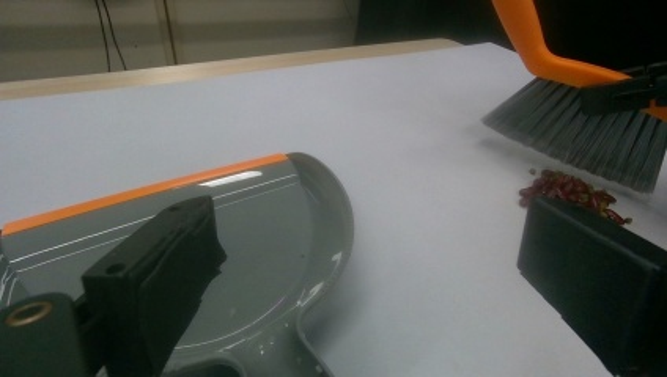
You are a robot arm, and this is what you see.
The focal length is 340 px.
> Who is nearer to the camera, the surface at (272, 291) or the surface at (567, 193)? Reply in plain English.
The surface at (272, 291).
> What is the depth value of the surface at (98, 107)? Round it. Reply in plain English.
Around 31 cm.
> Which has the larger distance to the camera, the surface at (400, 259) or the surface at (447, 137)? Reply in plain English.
It would be the surface at (447, 137).
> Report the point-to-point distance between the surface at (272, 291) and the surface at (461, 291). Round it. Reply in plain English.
About 11 cm.
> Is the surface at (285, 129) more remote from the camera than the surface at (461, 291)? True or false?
True
